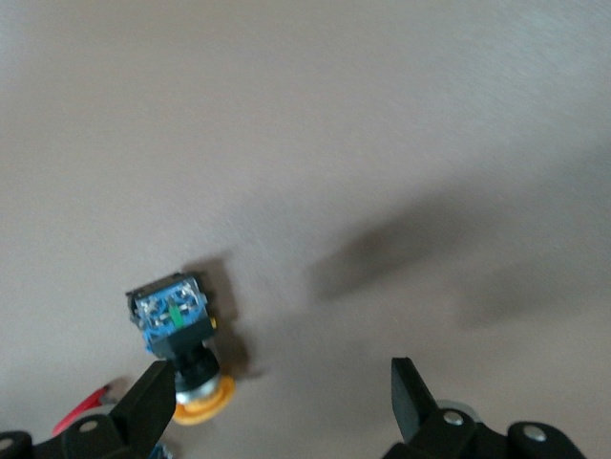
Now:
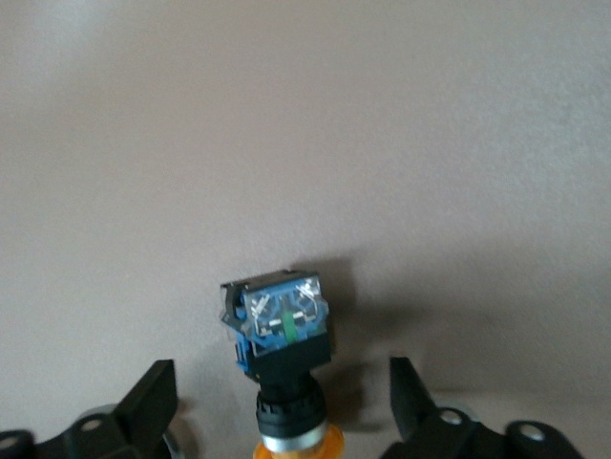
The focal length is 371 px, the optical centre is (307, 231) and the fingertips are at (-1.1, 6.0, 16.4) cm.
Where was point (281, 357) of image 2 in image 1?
[174, 340]
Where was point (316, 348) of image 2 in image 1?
[201, 328]
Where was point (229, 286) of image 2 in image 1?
[130, 294]
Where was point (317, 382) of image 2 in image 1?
[209, 350]
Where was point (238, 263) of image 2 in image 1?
[143, 269]
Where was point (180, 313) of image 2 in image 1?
[109, 313]
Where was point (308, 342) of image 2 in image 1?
[193, 325]
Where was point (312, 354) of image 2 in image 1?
[198, 332]
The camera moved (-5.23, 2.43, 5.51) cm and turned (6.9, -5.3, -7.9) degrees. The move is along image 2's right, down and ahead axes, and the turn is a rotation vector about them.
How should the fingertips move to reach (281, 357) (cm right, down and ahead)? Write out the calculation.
Match in image 1: (174, 340)
Lens distortion: small
Without the rotation = (174, 340) rotated by (-6.9, 5.3, 7.9) degrees = (190, 369)
Parallax in x = 190 - 281 = -91 px
Pixels from centre = 190 - 307 = -117 px
Depth = (focal length * move right - pixels from centre * move ahead) / parallax = (371 * (-5.23) - (-117) * 5.51) / (-91) = (-1940.33 - (-644.67)) / (-91) = -1295.66 / (-91) = 14.2 cm
Right of the camera = (x - centre x) * depth / focal length = (281 - 307) * 14.2 / 371 = -1.0 cm
Down from the camera = (y - centre y) * depth / focal length = (357 - 231) * 14.2 / 371 = 4.8 cm
From the fingertips = (right, down, depth) - fingertips = (-1.0, 4.8, 14.2) - (-1.1, 6.0, 16.4) = (0.1, -1.2, -2.2) cm
Would the fingertips close on that exact spot? maybe
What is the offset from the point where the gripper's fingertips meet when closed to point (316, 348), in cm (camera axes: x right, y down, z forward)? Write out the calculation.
Match in image 1: (201, 328)
Lens distortion: small
Without the rotation = (201, 328) rotated by (-6.9, 5.3, 7.9) degrees = (219, 361)
Parallax in x = 219 - 316 = -97 px
Pixels from centre = 219 - 307 = -88 px
Depth = (focal length * move right - pixels from centre * move ahead) / parallax = (371 * (-5.23) - (-88) * 5.51) / (-97) = (-1940.33 - (-484.88)) / (-97) = -1455.45 / (-97) = 15.0 cm
Right of the camera = (x - centre x) * depth / focal length = (316 - 307) * 15.0 / 371 = 0.4 cm
Down from the camera = (y - centre y) * depth / focal length = (348 - 231) * 15.0 / 371 = 4.7 cm
From the fingertips = (right, down, depth) - fingertips = (0.4, 4.7, 15.0) - (-1.1, 6.0, 16.4) = (1.5, -1.3, -1.4) cm
Would the fingertips close on that exact spot? maybe
